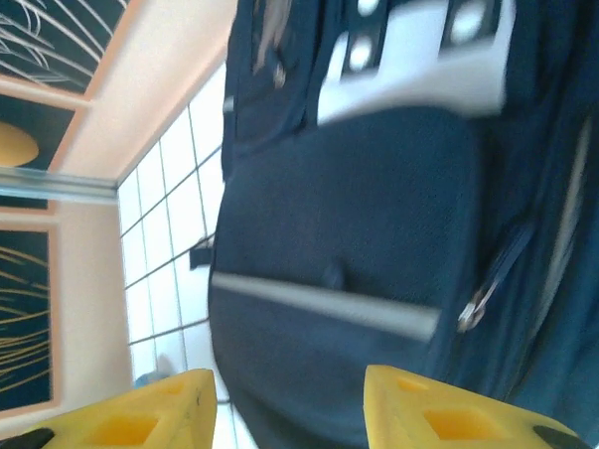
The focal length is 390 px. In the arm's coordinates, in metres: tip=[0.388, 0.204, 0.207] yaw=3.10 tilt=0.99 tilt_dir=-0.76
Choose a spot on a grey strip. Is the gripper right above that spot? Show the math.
Grey strip: pixel (414, 322)
Where the gripper would land: (471, 345)
Gap right in the picture ≈ -0.020 m
Gap up in the picture ≈ 0.008 m
Picture right, in the arm's axes = (cos(yaw), sin(yaw)) = (cos(3.10), sin(3.10)) = (-0.999, 0.042)
Picture up, in the arm's axes = (-sin(yaw), cos(yaw)) = (-0.042, -0.999)
Move = gap right * picture right + gap up * picture up = -0.020 * (-0.999, 0.042) + 0.008 * (-0.042, -0.999) = (0.020, -0.009) m
New position = tip + move = (0.388, 0.204) + (0.020, -0.009) = (0.408, 0.195) m
Length of the move = sqrt(0.020^2 + (-0.009)^2) = 0.022 m
Lined up (within 0.02 m)? 0.022 >= 0.02, so no
